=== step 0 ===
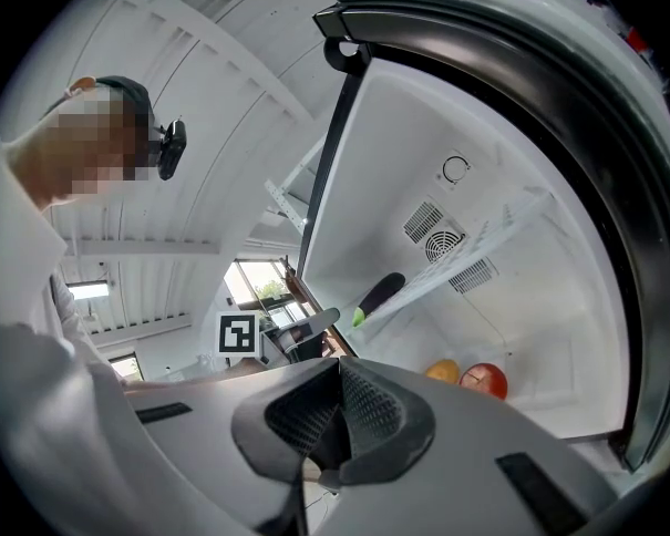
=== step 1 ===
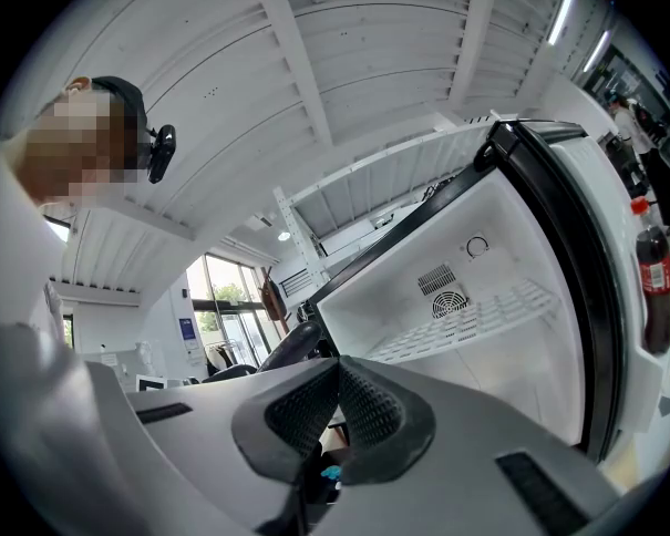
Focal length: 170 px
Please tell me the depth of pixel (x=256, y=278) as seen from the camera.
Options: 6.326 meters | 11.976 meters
6.326 meters
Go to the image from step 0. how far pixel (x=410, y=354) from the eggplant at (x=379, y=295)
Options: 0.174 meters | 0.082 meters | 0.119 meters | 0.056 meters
0.174 meters
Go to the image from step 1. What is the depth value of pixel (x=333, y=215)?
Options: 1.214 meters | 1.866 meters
1.214 meters
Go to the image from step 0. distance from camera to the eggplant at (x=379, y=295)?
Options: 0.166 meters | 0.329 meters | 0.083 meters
0.329 meters
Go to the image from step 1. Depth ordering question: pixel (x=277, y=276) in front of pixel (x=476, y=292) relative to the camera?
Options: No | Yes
No
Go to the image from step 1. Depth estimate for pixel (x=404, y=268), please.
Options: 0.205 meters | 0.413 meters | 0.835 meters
0.413 meters
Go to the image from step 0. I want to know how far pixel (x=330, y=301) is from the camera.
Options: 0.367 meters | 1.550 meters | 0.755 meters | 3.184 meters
0.367 meters
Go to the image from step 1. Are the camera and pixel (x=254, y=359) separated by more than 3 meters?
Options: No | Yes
Yes
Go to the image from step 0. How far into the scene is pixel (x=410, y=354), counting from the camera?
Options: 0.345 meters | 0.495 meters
0.345 meters
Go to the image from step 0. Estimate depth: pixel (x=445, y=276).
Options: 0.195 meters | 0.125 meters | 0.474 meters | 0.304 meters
0.125 meters
